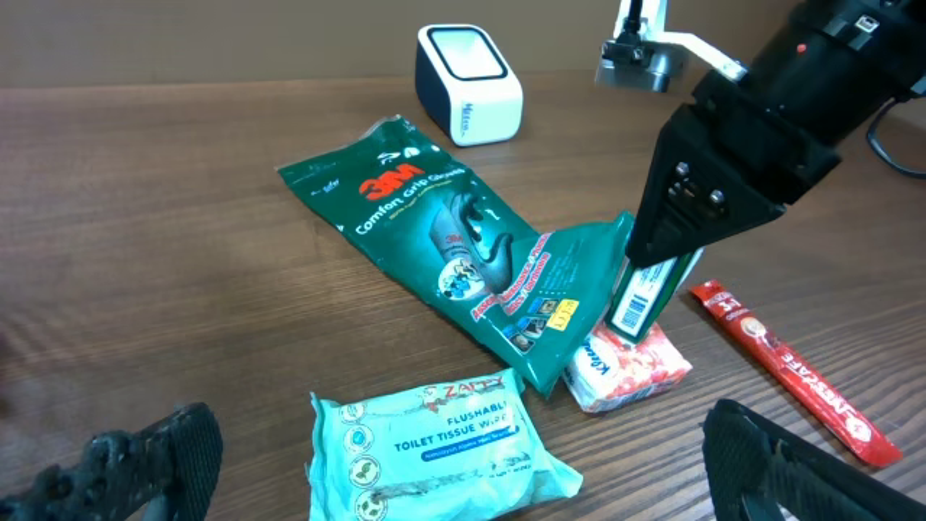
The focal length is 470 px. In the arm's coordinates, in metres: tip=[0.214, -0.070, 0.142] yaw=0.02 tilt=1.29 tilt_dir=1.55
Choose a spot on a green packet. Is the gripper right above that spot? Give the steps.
Green packet: at (518, 282)
Spot straight below the gripper: below the picture
Offset right in the picture: about 0.057 m
Offset up in the picture: about 0.185 m
Picture right, in the arm's axes = (cos(yaw), sin(yaw)) = (cos(0.02), sin(0.02)) = (1.000, 0.020)
Picture up, in the arm's axes = (-sin(yaw), cos(yaw)) = (-0.020, 1.000)
Move = offset right * picture right + offset up * picture up = 0.057 * (1.000, 0.020) + 0.185 * (-0.020, 1.000) = (0.053, 0.186) m
Goal = tip + move = (0.214, -0.070) + (0.053, 0.186) = (0.267, 0.116) m
Distance to move = sqrt(0.053^2 + 0.186^2) = 0.193 m
Lined up (within 0.02 m)? 0.193 >= 0.02, so no
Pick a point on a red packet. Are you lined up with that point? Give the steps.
Red packet: at (799, 377)
Spot straight below the gripper: below the picture
Offset right in the picture: about 0.249 m
Offset up in the picture: about 0.133 m
Picture right, in the arm's axes = (cos(yaw), sin(yaw)) = (cos(0.02), sin(0.02)) = (1.000, 0.020)
Picture up, in the arm's axes = (-sin(yaw), cos(yaw)) = (-0.020, 1.000)
Move = offset right * picture right + offset up * picture up = 0.249 * (1.000, 0.020) + 0.133 * (-0.020, 1.000) = (0.246, 0.138) m
Goal = tip + move = (0.214, -0.070) + (0.246, 0.138) = (0.460, 0.068) m
Distance to move = sqrt(0.246^2 + 0.138^2) = 0.282 m
Lined up (within 0.02 m)? 0.282 >= 0.02, so no
